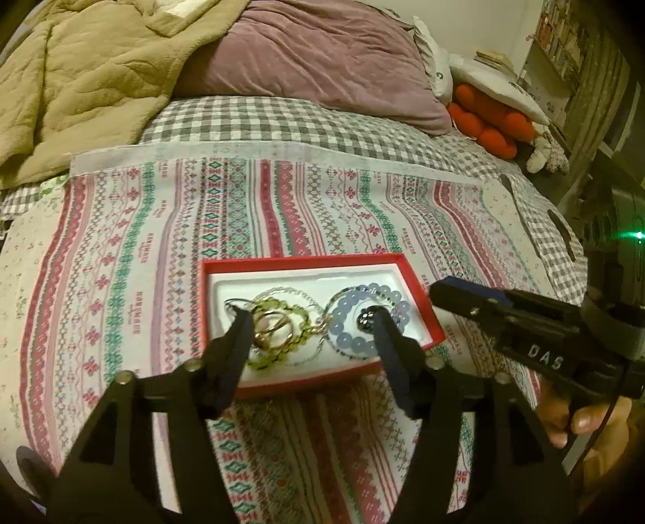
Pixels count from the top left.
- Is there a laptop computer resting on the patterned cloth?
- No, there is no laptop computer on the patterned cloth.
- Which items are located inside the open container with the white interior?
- Bracelets and bangles
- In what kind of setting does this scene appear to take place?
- On a bed in a bedroom
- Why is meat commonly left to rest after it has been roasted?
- Resting helps the meat retain its juices when it is carved.
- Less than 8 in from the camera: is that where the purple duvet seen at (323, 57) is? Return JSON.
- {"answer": false}
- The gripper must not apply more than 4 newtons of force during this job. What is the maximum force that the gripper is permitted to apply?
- 4 newtons
